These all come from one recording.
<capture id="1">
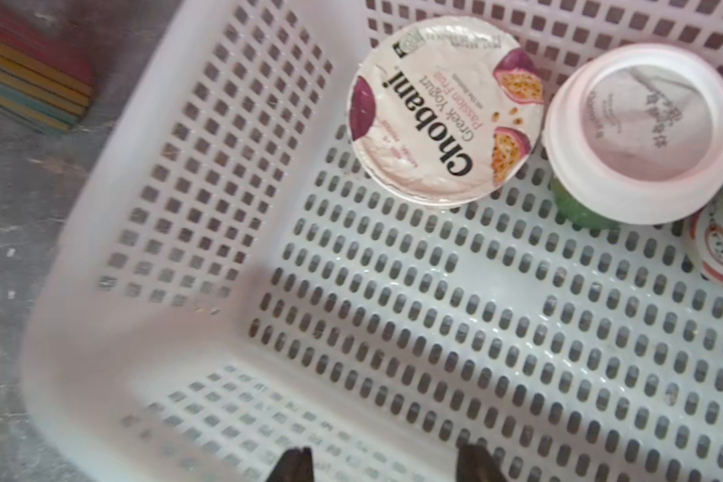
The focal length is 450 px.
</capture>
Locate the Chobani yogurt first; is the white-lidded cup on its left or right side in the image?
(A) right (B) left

(A)

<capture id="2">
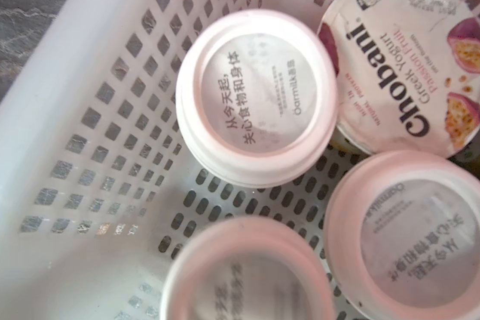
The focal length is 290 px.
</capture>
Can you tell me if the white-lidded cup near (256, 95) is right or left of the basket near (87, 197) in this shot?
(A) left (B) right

(B)

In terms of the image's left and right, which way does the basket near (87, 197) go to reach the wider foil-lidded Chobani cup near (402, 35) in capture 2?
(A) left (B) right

(B)

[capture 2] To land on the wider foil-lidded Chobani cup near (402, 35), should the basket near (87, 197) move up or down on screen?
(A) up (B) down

(A)

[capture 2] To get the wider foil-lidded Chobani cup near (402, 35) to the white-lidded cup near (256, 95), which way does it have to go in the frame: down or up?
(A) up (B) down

(B)

